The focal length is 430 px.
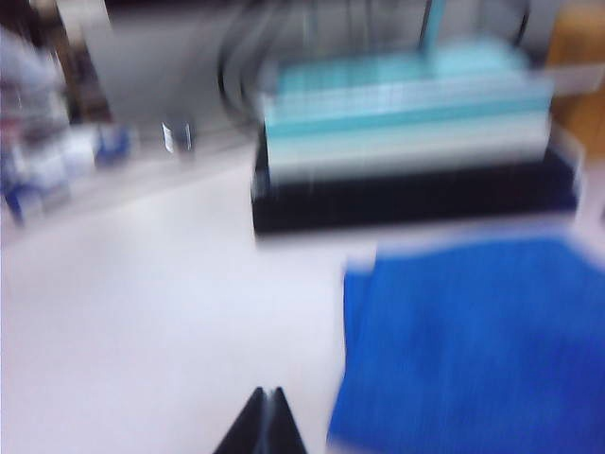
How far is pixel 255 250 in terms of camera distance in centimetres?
40.9

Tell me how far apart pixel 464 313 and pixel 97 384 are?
0.830 feet

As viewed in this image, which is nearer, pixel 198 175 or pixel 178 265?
pixel 178 265

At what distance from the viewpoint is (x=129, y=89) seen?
60.5cm

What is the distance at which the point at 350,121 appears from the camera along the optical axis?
1.304 feet

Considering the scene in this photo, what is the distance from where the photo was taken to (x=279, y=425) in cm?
8.3

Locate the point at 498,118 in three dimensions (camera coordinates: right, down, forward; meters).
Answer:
(0.172, -0.097, 0.391)

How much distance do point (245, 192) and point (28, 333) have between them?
0.255 metres

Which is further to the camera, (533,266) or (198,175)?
(198,175)

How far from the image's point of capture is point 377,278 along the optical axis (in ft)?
1.117

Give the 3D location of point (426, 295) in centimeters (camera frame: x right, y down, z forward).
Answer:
(8.5, 5.0, 30.7)

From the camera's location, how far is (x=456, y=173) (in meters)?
0.392

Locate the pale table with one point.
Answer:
(150, 322)

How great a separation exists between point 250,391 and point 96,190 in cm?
39.1

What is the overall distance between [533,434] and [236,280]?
24.2cm

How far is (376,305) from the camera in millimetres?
312

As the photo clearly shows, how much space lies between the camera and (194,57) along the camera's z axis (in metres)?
0.581

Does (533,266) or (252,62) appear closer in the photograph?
(533,266)

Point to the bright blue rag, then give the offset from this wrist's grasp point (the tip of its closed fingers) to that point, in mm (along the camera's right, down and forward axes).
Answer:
(473, 345), offset (109, 36, 167)
